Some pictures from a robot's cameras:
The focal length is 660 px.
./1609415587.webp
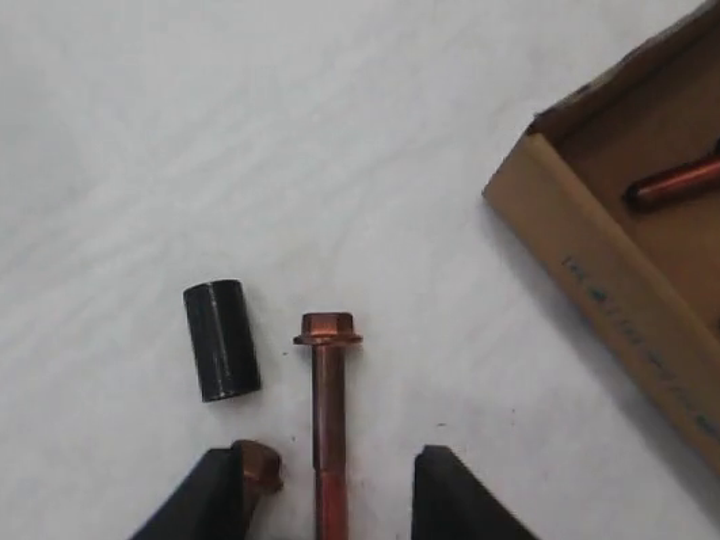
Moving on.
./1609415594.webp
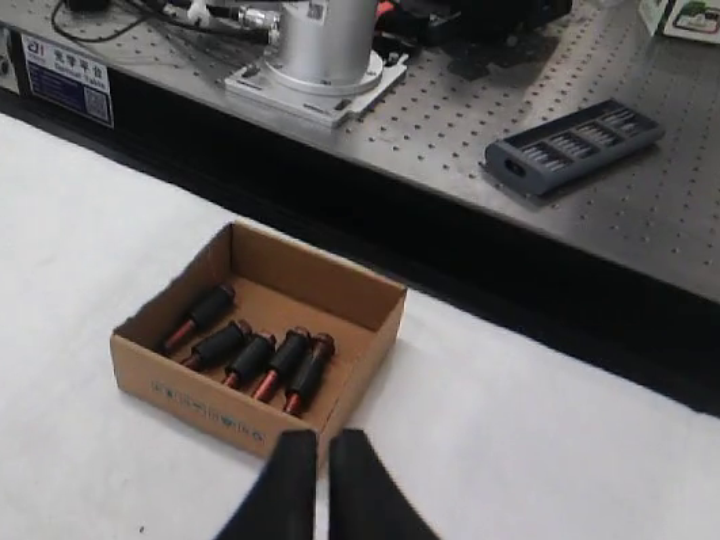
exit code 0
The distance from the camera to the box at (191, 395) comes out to 41.1 centimeters.
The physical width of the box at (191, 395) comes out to 15.7 centimeters.
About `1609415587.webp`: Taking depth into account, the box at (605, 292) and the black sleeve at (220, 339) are 10.5 centimeters apart.
